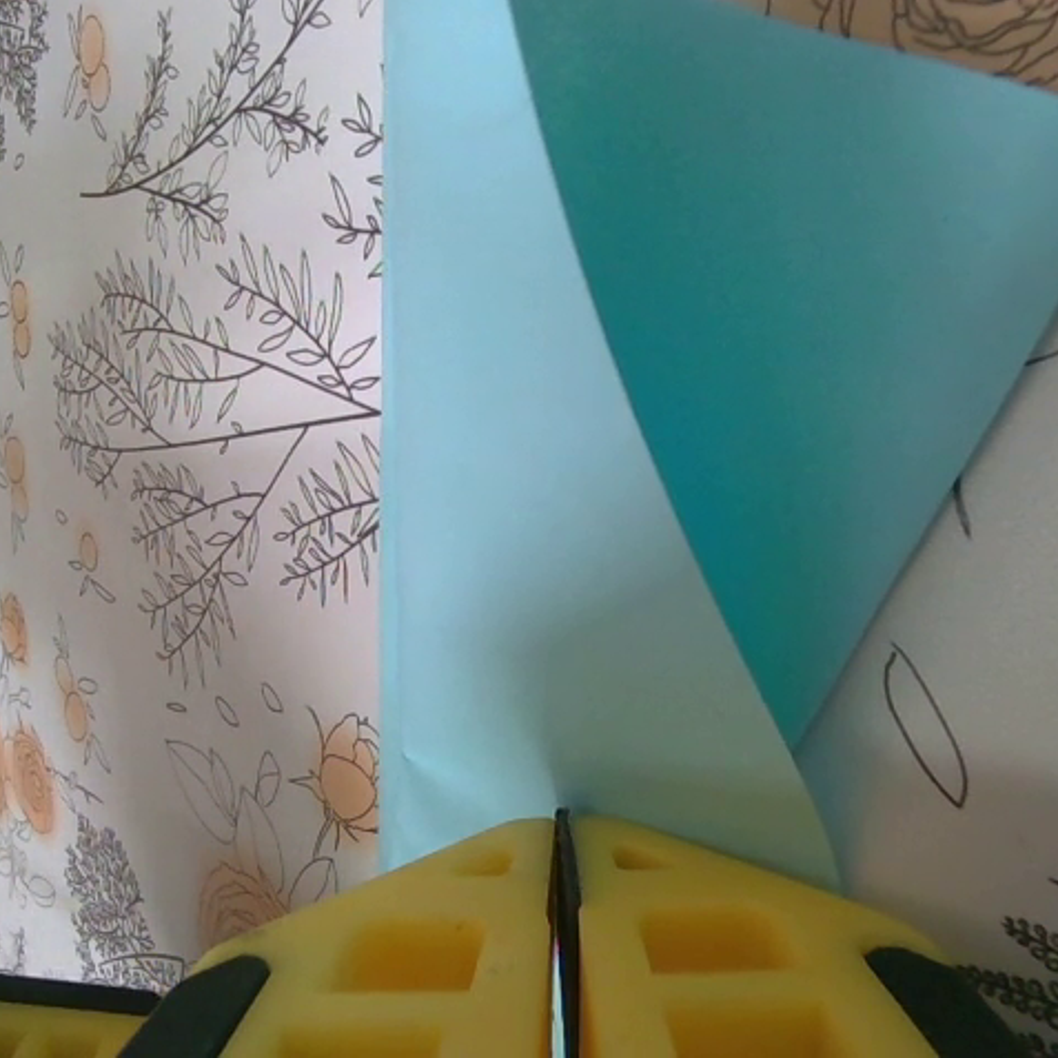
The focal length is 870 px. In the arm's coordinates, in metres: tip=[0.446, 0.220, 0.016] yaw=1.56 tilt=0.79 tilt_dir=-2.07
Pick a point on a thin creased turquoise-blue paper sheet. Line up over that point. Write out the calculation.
Thin creased turquoise-blue paper sheet: at (728, 280)
Spot straight below the gripper: (581, 845)
Error right in the picture ≈ 0.019 m
Error up in the picture ≈ 0.057 m
Picture right, in the arm's axes = (cos(yaw), sin(yaw)) = (cos(1.56), sin(1.56)) = (0.011, 1.000)
Picture up, in the arm's axes = (-sin(yaw), cos(yaw)) = (-1.000, 0.011)
Move = error right × picture right + error up × picture up = 0.019 × (0.011, 1.000) + 0.057 × (-1.000, 0.011) = (-0.057, 0.020) m
New position = tip + move = (0.446, 0.220) + (-0.057, 0.020) = (0.389, 0.240) m
Length of the move = √((-0.057)² + 0.020²) = 0.060 m
Lined up to begin with (within 0.02 m)? 0.060 ≥ 0.02, so no
